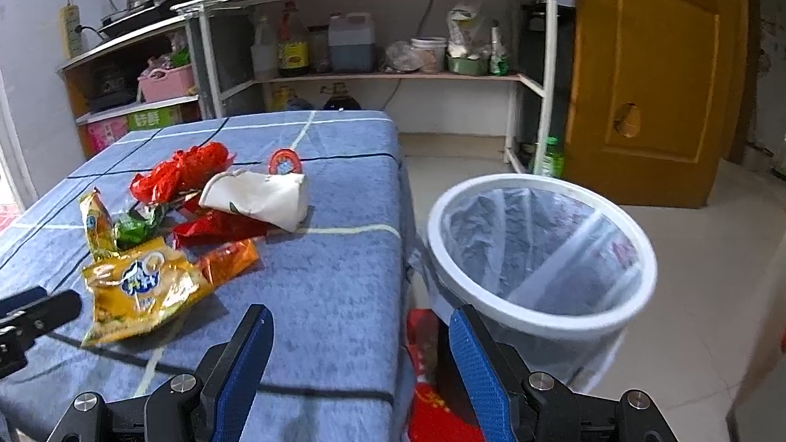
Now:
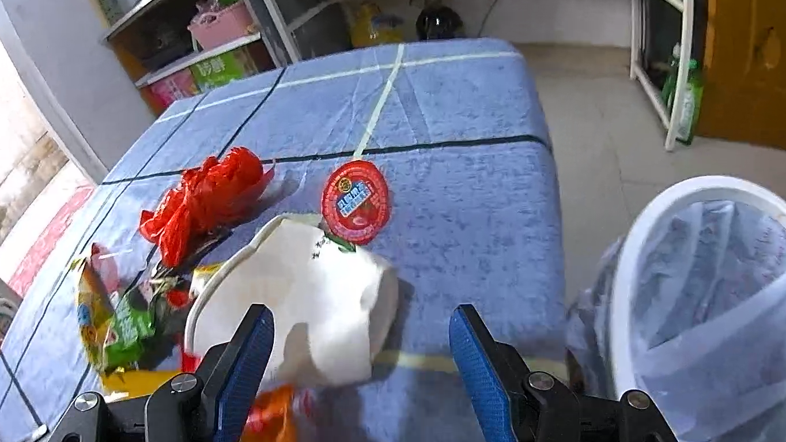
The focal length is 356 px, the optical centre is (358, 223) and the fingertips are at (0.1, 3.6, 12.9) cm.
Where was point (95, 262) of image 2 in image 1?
[99, 197]
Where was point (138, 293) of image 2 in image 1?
[136, 213]
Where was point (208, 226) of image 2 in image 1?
[188, 185]
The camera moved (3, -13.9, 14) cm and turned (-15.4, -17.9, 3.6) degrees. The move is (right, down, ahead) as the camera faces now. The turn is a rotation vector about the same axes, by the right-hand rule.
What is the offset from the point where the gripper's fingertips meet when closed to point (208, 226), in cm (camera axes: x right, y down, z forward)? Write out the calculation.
Same point in image 1: (188, 185)
Lens distortion: small
Without the rotation = (188, 185) rotated by (15.4, 17.9, -3.6) degrees = (300, 98)
Disparity in y = 98 - 226 = -128 px
Pixels from centre = 98 - 223 = -125 px
Depth = (focal length * move down - pixels from centre * move ahead) / disparity = (356 * (-13.9) - (-125) * 14) / (-128) = (-4948.4 - (-1750)) / (-128) = -3198.4 / (-128) = 25.0 cm
Right of the camera ≈ -11.3 cm
Down from the camera ≈ 0.2 cm
From the fingertips = (right, down, depth) - fingertips = (-11.3, 0.2, 25.0) - (0.1, 3.6, 12.9) = (-11.4, -3.4, 12.1) cm
Is that point where the fingertips would close? no
